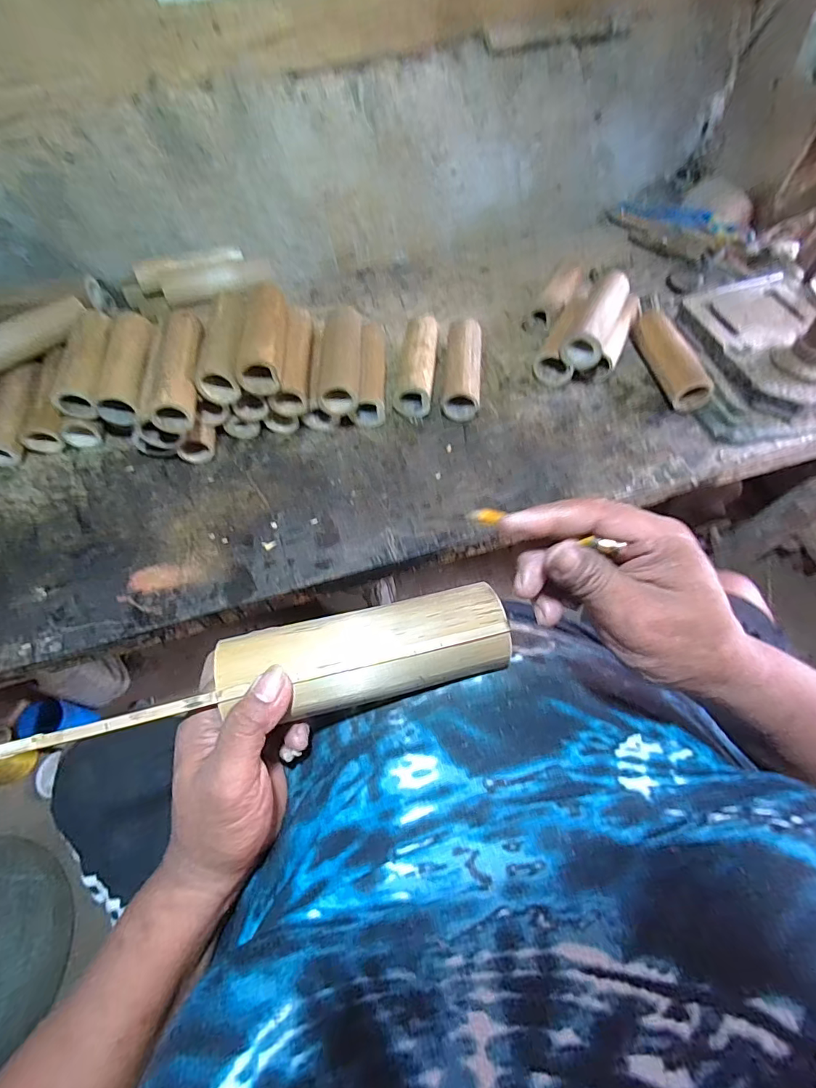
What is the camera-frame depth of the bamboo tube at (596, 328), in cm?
70.9
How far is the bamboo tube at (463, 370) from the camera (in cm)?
73.8
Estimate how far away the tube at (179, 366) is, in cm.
61.8
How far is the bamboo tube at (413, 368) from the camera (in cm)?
74.4
